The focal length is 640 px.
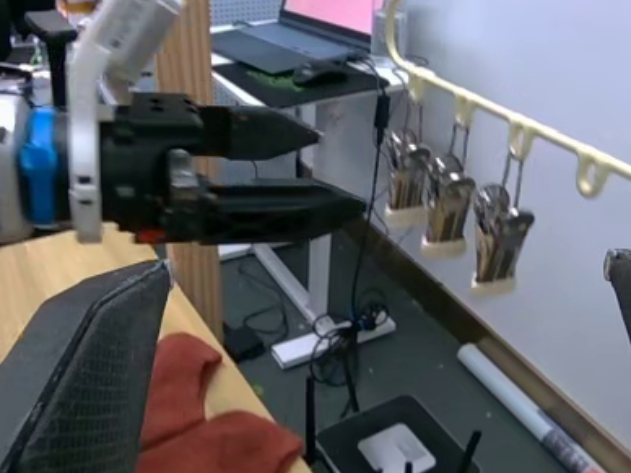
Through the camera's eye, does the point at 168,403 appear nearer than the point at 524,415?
Yes

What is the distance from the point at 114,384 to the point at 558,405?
1317 mm

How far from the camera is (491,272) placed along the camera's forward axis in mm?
287

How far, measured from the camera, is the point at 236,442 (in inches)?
16.97

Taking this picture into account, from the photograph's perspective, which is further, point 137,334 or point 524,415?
point 524,415

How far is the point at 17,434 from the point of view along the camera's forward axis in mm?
64

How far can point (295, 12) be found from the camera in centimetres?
149.8

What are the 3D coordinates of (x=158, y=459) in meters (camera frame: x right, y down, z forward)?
(-0.102, 0.144, 0.422)

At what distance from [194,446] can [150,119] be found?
251 mm

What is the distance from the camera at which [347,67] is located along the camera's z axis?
4.056 ft

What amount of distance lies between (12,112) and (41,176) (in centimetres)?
3.1

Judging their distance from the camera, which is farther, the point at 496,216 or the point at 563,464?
the point at 563,464

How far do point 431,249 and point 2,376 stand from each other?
0.259 meters

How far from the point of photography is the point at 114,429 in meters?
0.082

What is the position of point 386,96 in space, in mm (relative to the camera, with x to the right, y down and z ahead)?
(127, -251, 1126)

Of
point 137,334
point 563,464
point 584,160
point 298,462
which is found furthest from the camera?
point 563,464

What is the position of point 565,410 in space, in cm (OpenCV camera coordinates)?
(49.2, 34.2, 124.5)

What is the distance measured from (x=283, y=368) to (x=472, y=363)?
40.6cm

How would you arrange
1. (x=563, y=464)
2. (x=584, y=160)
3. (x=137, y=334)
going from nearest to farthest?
(x=137, y=334), (x=584, y=160), (x=563, y=464)

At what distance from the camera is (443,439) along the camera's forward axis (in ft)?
3.720

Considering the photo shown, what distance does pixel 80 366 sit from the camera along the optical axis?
2.88 inches

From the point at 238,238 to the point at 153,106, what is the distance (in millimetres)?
68

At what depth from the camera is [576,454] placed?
3.898 feet
